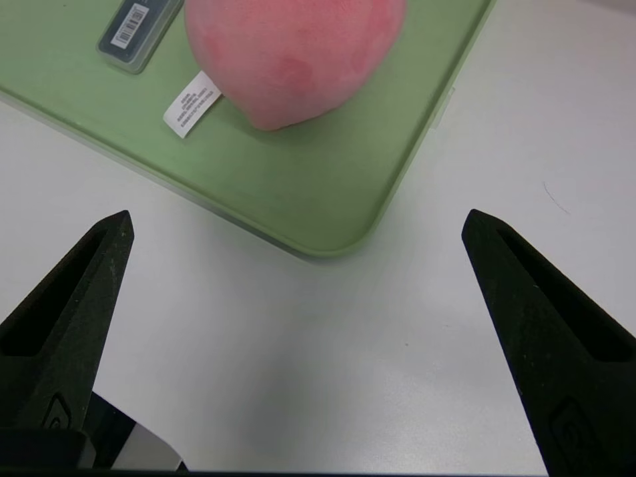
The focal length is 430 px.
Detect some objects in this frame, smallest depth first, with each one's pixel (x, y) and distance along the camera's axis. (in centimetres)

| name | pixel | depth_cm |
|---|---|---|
| pink plush toy | [282, 63] | 22.7 |
| gray plastic case | [137, 27] | 30.3 |

